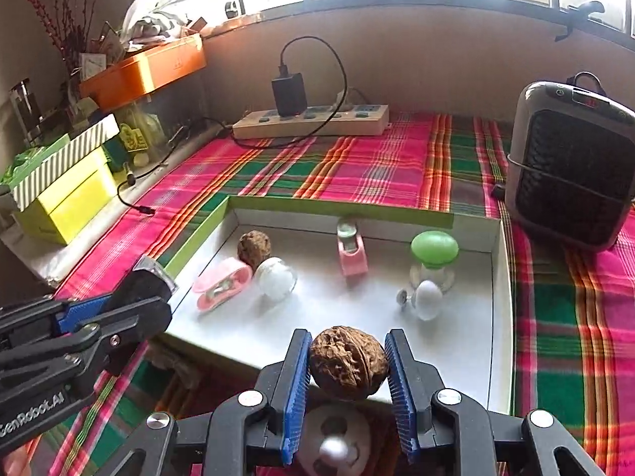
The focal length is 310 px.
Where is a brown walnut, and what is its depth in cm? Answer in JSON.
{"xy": [346, 360], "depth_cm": 10.4}
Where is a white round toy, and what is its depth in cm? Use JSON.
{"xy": [335, 445], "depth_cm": 13.0}
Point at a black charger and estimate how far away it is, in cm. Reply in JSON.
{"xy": [288, 94], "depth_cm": 43.6}
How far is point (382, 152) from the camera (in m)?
0.379
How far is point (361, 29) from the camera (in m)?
0.409
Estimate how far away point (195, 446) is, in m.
0.063
